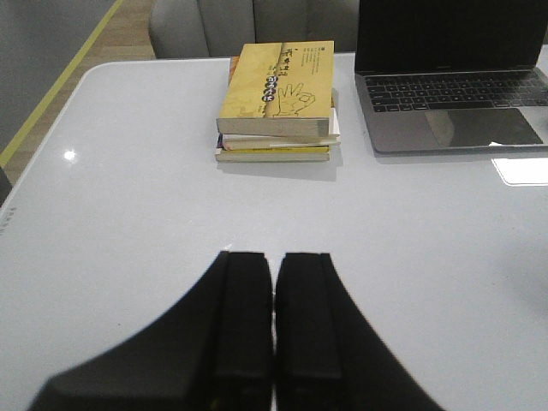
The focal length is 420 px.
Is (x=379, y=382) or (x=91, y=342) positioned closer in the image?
(x=379, y=382)

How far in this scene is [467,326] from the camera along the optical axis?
1.279 feet

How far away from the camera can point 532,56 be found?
696 millimetres

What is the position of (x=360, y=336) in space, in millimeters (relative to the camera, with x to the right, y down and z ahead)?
(17, 29, 82)

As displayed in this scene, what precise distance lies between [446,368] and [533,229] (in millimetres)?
203

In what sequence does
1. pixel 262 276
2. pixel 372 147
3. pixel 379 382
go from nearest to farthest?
pixel 379 382, pixel 262 276, pixel 372 147

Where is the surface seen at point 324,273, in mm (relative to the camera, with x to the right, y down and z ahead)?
(13, 22, 106)

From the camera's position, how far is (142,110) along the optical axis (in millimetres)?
675

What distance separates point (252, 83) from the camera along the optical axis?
59.5cm

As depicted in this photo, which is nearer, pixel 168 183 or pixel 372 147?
pixel 168 183

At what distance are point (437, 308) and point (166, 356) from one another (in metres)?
0.389

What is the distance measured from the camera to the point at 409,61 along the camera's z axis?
701 millimetres

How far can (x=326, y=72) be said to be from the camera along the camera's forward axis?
59.9 cm

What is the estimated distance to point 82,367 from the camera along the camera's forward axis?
2.48 inches

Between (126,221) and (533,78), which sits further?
(533,78)

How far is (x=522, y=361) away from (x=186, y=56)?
2.830 ft

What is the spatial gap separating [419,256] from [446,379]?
12.8 centimetres

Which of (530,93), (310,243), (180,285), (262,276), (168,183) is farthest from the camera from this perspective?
(530,93)

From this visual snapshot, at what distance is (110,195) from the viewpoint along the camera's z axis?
535 mm

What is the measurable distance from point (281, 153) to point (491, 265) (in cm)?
27.8

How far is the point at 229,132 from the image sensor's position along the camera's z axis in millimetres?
552

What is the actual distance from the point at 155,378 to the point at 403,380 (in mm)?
40

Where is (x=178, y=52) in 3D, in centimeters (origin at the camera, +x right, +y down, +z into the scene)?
(-21.6, -30.1, 95.0)
